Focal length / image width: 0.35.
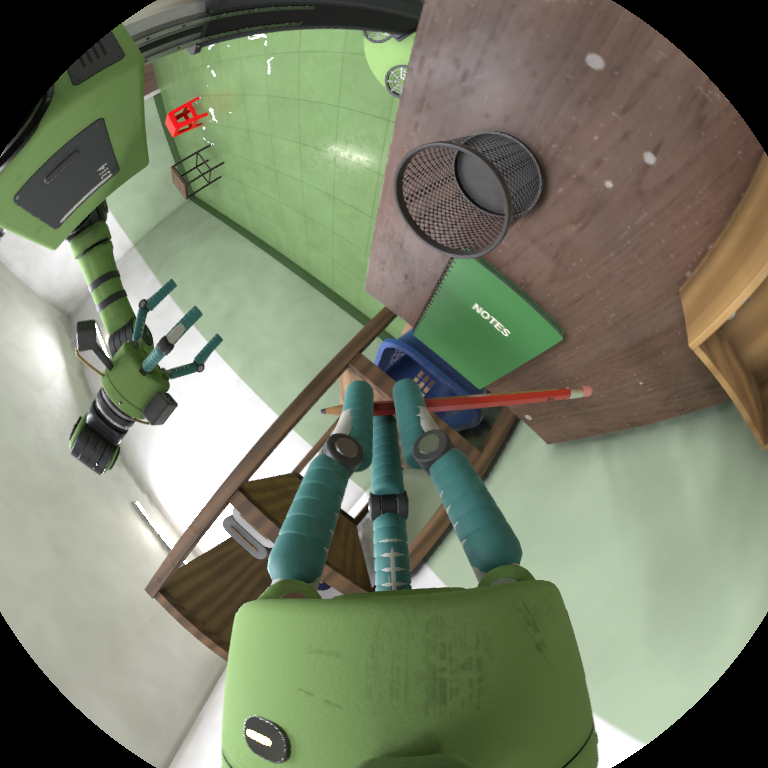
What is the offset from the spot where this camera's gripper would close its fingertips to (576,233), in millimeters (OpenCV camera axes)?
(164, -143, 33)

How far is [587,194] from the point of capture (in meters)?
0.129

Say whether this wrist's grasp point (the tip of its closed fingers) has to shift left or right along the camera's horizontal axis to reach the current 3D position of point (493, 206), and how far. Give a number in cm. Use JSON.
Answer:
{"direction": "right", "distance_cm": 10.1}

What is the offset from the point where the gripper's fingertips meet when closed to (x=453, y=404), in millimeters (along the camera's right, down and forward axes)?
(36, -4, 9)

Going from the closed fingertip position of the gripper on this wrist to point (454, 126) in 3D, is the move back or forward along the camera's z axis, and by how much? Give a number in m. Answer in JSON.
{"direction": "forward", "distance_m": 0.021}

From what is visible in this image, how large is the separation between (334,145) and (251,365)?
1.831m

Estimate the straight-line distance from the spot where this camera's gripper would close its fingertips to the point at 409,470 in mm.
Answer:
1289

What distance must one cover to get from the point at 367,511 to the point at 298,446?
961mm

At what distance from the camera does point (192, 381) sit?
2030 mm

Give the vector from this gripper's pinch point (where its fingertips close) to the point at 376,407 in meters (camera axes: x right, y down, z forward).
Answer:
(-0.004, -0.003, 0.006)

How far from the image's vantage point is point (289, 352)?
225.1 cm

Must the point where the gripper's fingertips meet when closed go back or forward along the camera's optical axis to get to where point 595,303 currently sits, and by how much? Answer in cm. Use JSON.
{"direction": "forward", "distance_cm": 6.7}

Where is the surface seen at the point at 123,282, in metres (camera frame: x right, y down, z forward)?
(-3.408, -1.328, 2.155)

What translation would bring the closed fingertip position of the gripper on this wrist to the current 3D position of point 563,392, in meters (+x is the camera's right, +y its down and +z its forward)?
(0.112, -0.009, 0.014)

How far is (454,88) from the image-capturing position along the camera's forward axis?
116 mm

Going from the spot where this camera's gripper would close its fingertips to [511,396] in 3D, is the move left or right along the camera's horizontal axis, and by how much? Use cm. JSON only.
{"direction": "right", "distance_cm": 7.2}

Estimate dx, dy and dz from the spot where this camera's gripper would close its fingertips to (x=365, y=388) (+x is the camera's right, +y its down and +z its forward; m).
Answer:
(-0.009, -0.013, -0.004)

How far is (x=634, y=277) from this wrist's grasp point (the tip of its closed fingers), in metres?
0.240

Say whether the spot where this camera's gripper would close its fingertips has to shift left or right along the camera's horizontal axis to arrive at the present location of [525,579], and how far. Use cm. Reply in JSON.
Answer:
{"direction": "right", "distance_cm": 3.0}

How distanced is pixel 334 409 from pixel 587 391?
0.529 ft
